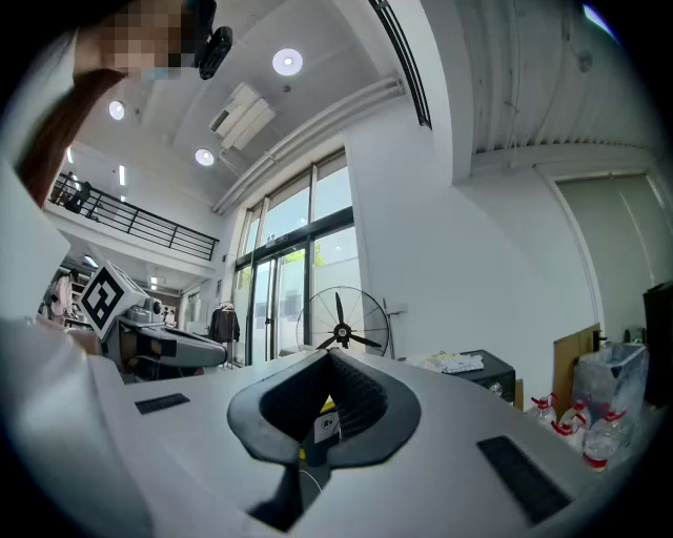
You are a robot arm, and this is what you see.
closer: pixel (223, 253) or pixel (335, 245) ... Pixel (335, 245).
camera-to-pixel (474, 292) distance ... 1.03 m.
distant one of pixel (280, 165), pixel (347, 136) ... Pixel (280, 165).
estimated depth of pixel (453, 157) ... 1.04 m.
